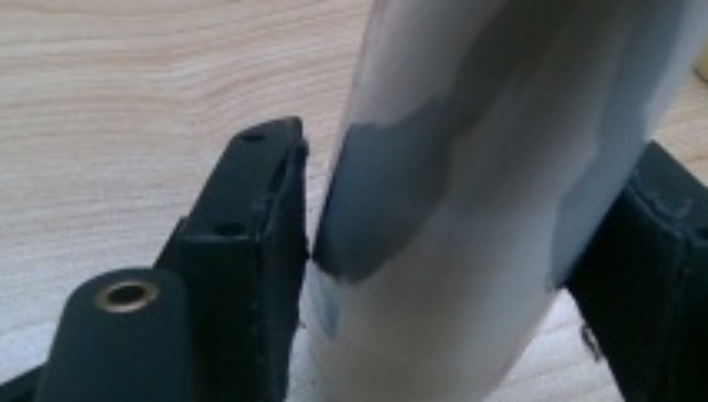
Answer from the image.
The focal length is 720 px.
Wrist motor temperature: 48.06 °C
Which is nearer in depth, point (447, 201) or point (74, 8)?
point (447, 201)
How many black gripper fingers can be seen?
Two
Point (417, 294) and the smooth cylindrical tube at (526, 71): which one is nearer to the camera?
the smooth cylindrical tube at (526, 71)
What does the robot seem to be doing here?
Gripping a pale cylindrical object
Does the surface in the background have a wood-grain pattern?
Yes, it does
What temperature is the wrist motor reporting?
The wrist motor is reporting 48.06 °C.
